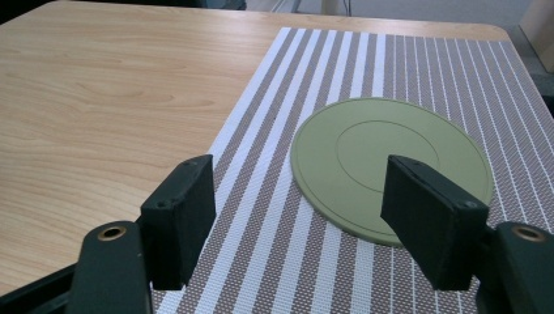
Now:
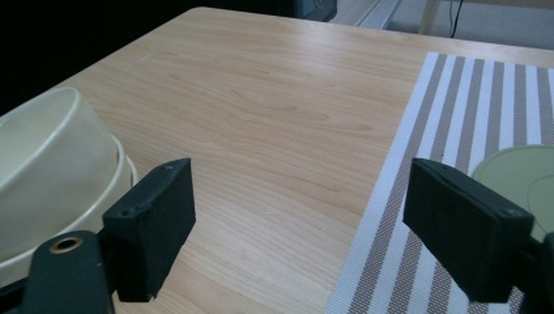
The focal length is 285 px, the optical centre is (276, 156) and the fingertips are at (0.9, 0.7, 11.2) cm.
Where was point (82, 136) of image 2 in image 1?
out of view
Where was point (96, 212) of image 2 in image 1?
out of view
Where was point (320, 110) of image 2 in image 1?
[167, 92]
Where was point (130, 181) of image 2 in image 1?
out of view
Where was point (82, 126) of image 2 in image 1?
out of view
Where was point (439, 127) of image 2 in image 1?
[277, 94]
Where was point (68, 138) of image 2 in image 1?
out of view
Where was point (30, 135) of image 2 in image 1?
out of view
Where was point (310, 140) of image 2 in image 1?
[150, 122]
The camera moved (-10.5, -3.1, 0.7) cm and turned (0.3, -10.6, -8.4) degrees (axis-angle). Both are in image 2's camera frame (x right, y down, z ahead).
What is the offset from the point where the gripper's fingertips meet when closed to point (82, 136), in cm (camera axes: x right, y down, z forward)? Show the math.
Match in image 1: out of view, so can't triangulate
Estimated depth ≈ 16.0 cm
Right of the camera = (x − centre x) × depth ÷ focal length = (82 − 276) × 16.0 ÷ 285 = -10.9 cm
Down from the camera = (y − centre y) × depth ÷ focal length = (136 − 156) × 16.0 ÷ 285 = -1.1 cm
Offset = (right, down, depth) − fingertips = (-10.9, -1.1, 16.0) − (0.9, 0.7, 11.2) = (-11.8, -1.8, 4.8) cm
Between the fingers? no
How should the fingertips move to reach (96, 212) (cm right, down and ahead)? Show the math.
Match in image 1: out of view, so can't triangulate
Estimated depth ≈ 16.5 cm
Right of the camera = (x − centre x) × depth ÷ focal length = (96 − 276) × 16.5 ÷ 285 = -10.4 cm
Down from the camera = (y − centre y) × depth ÷ focal length = (212 − 156) × 16.5 ÷ 285 = 3.2 cm
Offset = (right, down, depth) − fingertips = (-10.4, 3.2, 16.5) − (0.9, 0.7, 11.2) = (-11.3, 2.5, 5.3) cm
Between the fingers? no
